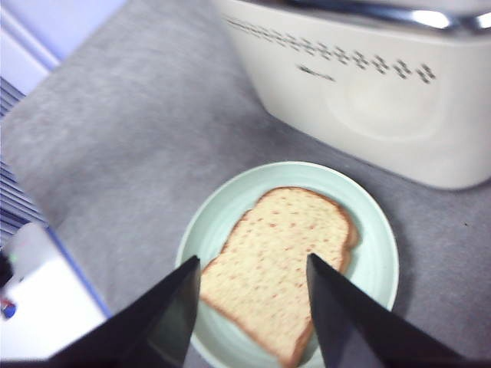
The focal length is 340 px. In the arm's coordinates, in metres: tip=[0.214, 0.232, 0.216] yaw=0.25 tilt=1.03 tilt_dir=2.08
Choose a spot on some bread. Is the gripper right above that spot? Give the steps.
Bread: at (285, 254)
Going straight down, the gripper lands at: (348, 351)
Offset right in the picture ≈ -0.040 m
Offset up in the picture ≈ 0.078 m
Picture right, in the arm's axes = (cos(yaw), sin(yaw)) = (cos(0.25), sin(0.25)) = (0.969, 0.247)
Picture up, in the arm's axes = (-sin(yaw), cos(yaw)) = (-0.247, 0.969)
Move = offset right * picture right + offset up * picture up = -0.040 * (0.969, 0.247) + 0.078 * (-0.247, 0.969) = (-0.058, 0.066) m
New position = tip + move = (0.214, 0.232) + (-0.058, 0.066) = (0.156, 0.298) m
Length of the move = sqrt((-0.058)^2 + 0.066^2) = 0.088 m
Lined up (within 0.02 m)? 0.088 >= 0.02, so no
